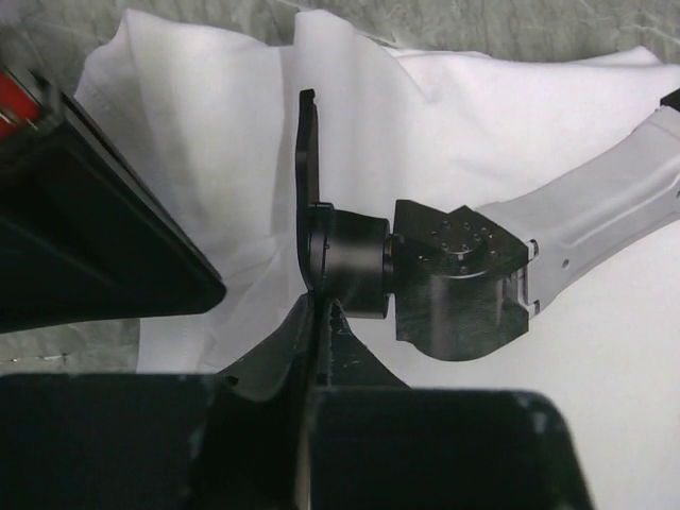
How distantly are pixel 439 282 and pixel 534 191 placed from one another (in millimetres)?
60

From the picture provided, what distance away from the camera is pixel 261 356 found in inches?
3.58

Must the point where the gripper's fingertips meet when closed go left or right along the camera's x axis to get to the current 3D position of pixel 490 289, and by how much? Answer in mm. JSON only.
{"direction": "right", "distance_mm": 65}

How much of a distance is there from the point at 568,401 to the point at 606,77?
0.14 meters

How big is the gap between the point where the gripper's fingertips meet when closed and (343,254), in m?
0.02

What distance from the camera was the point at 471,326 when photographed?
161 mm

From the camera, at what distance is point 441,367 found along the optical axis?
173mm

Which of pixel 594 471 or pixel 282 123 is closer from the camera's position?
pixel 282 123

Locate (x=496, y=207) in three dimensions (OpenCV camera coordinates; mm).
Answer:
(66, -21, 172)

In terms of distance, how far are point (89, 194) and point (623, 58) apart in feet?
0.69

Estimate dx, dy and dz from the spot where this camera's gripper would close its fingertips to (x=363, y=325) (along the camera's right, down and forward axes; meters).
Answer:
(0.016, 0.009, 0.013)

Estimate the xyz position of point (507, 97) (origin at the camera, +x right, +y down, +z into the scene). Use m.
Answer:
(0.069, -0.066, 0.169)

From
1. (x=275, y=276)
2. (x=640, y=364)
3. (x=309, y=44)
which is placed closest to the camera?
(x=309, y=44)

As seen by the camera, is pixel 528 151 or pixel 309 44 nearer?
pixel 309 44

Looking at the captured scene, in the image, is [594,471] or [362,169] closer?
[362,169]

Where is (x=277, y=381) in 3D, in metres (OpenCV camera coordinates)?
(-0.011, 0.023, 0.076)

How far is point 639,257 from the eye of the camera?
0.589 ft

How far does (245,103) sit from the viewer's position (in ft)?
0.52

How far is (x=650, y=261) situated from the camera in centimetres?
18.0

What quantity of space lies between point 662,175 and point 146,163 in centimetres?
20.5

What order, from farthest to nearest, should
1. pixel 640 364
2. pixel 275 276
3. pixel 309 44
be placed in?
1. pixel 640 364
2. pixel 275 276
3. pixel 309 44

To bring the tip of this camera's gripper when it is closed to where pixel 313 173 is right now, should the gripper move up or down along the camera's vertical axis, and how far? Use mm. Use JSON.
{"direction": "up", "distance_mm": 48}

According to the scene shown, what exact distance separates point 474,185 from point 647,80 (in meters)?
0.08

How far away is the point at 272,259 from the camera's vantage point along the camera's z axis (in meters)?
0.17

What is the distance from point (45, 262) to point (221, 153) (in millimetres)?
74

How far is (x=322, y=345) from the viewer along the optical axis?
0.10 m

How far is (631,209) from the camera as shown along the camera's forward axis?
0.545 feet
